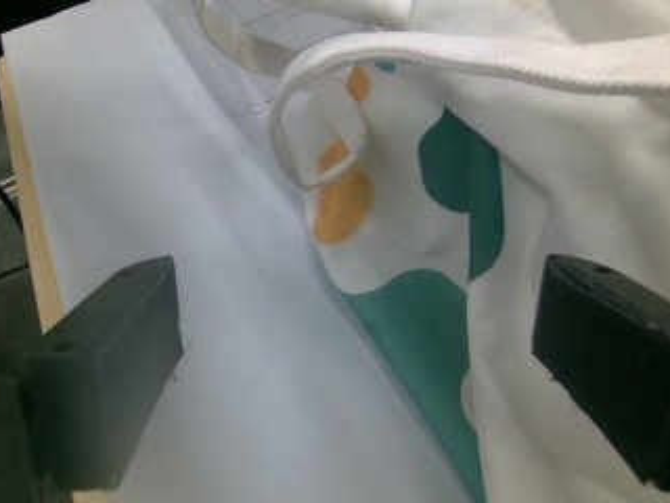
Prompt: Depth-wise, which is further back, point (470,298) or point (453,441)? Reply in plain English.
Response: It would be point (453,441).

Prompt: Estimate the camera's range to point (472,311). In millimeters, please. Reply in plain English.
Response: 175 millimeters, roughly.

Prompt: How far does point (19,250) lie from the point of view of this shot? In millimeters, please. Reply in plain English.
Response: Roughly 1180 millimeters.

Prompt: What's the length of the vector from point (19,250) to point (470,298)? In millimeters, please. Reply in plain English.
Response: Close to 1348 millimeters.

